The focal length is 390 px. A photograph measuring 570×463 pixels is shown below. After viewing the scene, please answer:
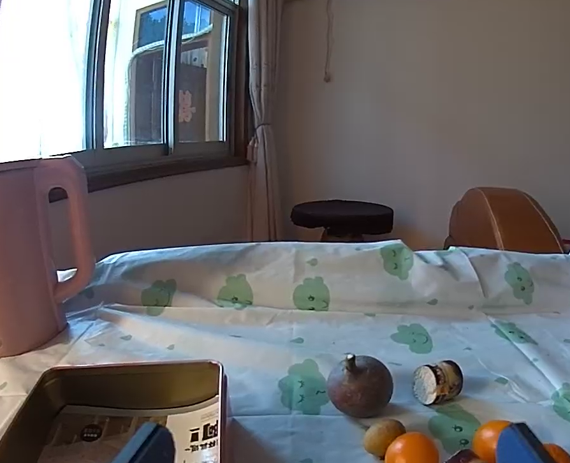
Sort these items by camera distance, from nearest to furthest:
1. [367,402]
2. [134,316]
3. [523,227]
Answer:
[367,402] → [134,316] → [523,227]

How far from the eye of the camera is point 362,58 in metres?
2.454

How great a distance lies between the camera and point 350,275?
0.476 m

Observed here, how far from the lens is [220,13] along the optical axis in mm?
2171

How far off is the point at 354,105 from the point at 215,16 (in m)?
1.100

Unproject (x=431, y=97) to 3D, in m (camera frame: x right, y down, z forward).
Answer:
(0.923, -0.926, 2.349)

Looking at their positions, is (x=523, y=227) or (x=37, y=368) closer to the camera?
(x=37, y=368)

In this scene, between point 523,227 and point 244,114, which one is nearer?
point 523,227

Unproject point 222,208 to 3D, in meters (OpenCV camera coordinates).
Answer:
(-0.365, -0.142, 2.259)

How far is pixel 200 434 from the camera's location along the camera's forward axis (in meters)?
0.243

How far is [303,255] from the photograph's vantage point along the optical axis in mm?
502

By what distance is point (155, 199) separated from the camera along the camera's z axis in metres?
1.695

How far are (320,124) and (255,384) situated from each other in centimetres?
249.4

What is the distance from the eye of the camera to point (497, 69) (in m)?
2.154

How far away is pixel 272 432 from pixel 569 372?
296 mm

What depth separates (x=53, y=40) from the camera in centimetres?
116.1

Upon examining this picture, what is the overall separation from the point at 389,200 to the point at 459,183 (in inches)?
19.23

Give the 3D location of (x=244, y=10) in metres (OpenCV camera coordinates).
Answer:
(-0.300, -1.460, 2.254)

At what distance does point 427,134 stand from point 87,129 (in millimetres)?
1989

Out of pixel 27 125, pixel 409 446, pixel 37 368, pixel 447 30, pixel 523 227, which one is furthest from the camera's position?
pixel 447 30

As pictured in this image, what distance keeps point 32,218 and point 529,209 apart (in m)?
1.574

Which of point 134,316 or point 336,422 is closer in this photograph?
point 336,422

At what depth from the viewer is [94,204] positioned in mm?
1353
